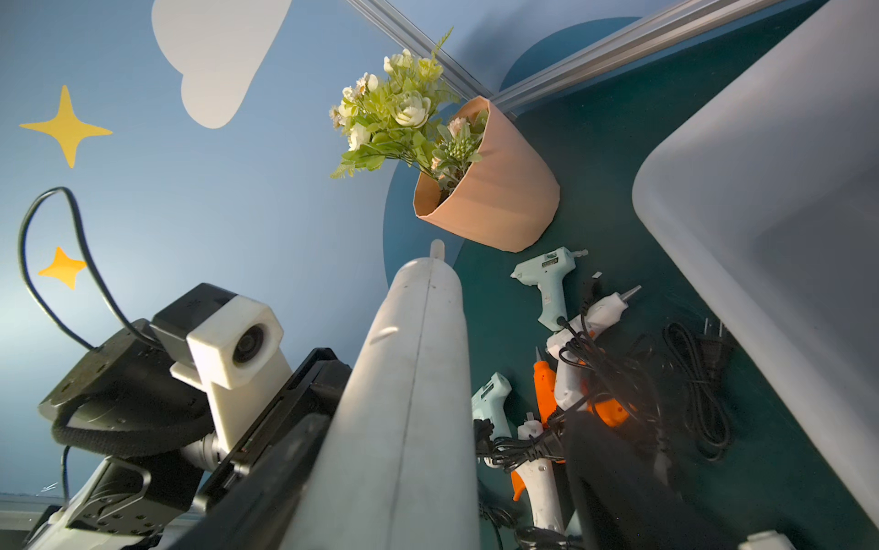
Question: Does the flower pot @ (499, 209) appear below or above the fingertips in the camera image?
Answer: above

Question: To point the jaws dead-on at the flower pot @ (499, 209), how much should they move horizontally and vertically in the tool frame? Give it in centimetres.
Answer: right by 7.9, then down by 4.4

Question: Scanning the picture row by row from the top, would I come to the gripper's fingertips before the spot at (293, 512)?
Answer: yes

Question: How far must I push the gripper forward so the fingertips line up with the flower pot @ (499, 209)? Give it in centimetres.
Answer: 35.3

